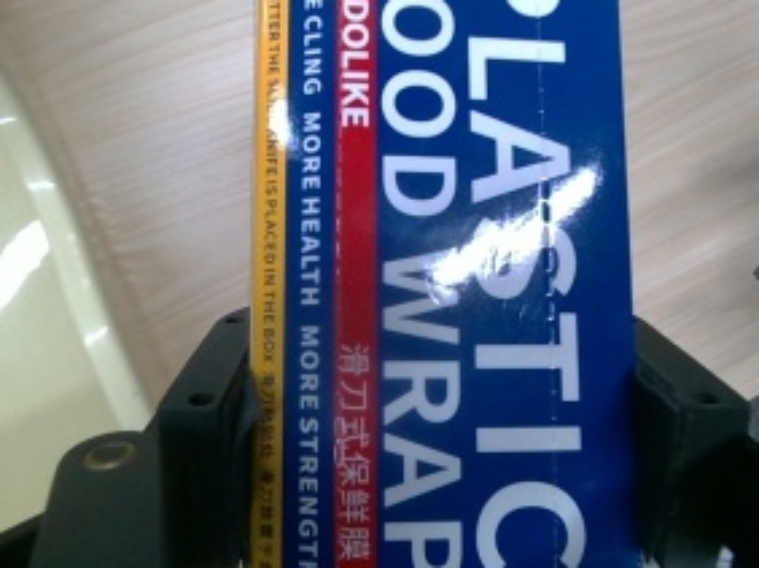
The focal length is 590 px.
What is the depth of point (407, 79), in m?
0.09
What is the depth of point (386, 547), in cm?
7.7
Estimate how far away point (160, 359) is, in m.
0.32
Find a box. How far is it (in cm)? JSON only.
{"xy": [442, 356], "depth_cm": 8.1}
